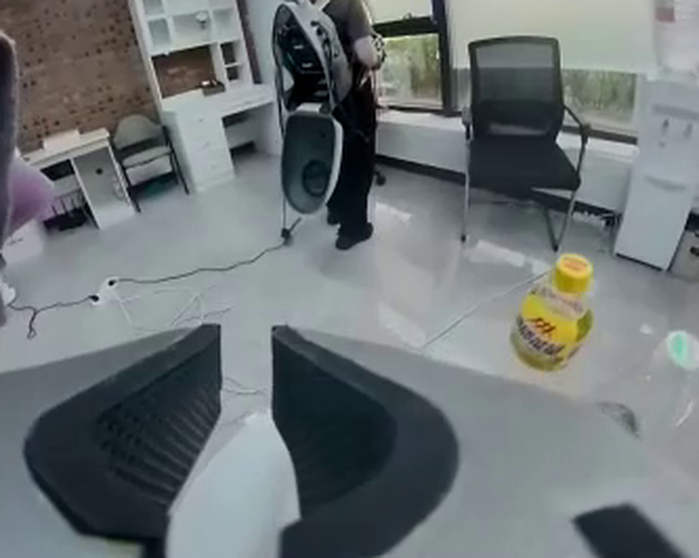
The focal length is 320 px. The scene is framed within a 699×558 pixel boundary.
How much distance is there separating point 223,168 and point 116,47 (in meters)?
1.581

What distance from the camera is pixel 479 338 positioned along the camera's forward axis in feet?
4.408

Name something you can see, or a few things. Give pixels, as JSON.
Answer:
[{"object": "phone", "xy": [223, 519]}]

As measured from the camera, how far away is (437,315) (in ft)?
4.749

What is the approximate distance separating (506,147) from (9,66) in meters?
1.878

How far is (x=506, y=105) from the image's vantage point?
150.9 cm

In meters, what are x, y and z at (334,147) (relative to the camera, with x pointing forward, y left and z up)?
(1.211, 0.040, 0.520)

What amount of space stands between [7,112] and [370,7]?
295.3 centimetres

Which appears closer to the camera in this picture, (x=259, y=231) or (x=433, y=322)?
(x=433, y=322)

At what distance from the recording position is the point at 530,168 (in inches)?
54.89

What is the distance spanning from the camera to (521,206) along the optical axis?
198.2cm

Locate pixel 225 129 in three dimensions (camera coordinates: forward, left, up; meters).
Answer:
(2.928, 1.286, 1.586)

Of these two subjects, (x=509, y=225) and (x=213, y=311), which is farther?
(x=509, y=225)

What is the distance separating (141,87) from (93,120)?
582mm

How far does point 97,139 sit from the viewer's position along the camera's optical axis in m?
1.671

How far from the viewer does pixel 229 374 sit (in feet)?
4.008

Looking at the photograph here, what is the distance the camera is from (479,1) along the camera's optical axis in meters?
1.610
